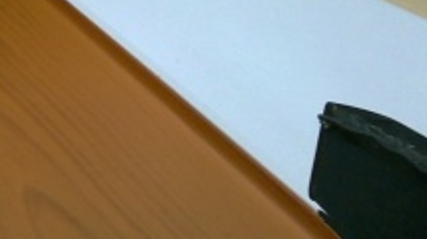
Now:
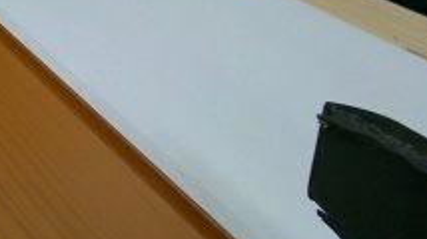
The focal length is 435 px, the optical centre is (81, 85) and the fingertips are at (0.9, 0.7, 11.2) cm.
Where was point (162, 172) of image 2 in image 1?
[251, 156]
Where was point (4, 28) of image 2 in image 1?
[84, 15]
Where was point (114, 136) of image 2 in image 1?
[201, 120]
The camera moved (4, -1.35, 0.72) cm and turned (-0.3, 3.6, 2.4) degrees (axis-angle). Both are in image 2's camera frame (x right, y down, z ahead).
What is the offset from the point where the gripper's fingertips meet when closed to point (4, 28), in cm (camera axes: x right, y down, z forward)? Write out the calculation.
In image 1: (84, 15)
Lens distortion: small
Without the rotation = (84, 15) rotated by (0.3, -3.6, -2.4) degrees = (54, 13)
Disparity in x = 54 - 4 = 50 px
Pixels from centre = 54 - 81 = -27 px
Depth = (focal length * move right - pixels from centre * move ahead) / disparity = (435 * 4 - (-27) * 0.72) / 50 = (1740 - (-19.44)) / 50 = 1759.44 / 50 = 35.2 cm
Right of the camera = (x - centre x) * depth / focal length = (4 - 81) * 35.2 / 435 = -6.2 cm
Down from the camera = (y - centre y) * depth / focal length = (28 - 85) * 35.2 / 435 = -4.6 cm
Offset = (right, down, depth) - fingertips = (-6.2, -4.6, 35.2) - (0.9, 0.7, 11.2) = (-7.1, -5.3, 24.0) cm
Between the fingers? no
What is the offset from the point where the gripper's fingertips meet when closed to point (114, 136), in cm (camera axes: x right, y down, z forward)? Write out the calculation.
In image 1: (201, 120)
Lens distortion: small
Without the rotation = (201, 120) rotated by (0.3, -3.6, -2.4) degrees = (173, 113)
Disparity in x = 173 - 114 = 59 px
Pixels from centre = 173 - 81 = 92 px
Depth = (focal length * move right - pixels from centre * move ahead) / disparity = (435 * 4 - 92 * 0.72) / 59 = (1740 - 66.24) / 59 = 1673.76 / 59 = 28.4 cm
Right of the camera = (x - centre x) * depth / focal length = (114 - 81) * 28.4 / 435 = 2.2 cm
Down from the camera = (y - centre y) * depth / focal length = (136 - 85) * 28.4 / 435 = 3.3 cm
Offset = (right, down, depth) - fingertips = (2.2, 3.3, 28.4) - (0.9, 0.7, 11.2) = (1.3, 2.6, 17.2) cm
Between the fingers? no
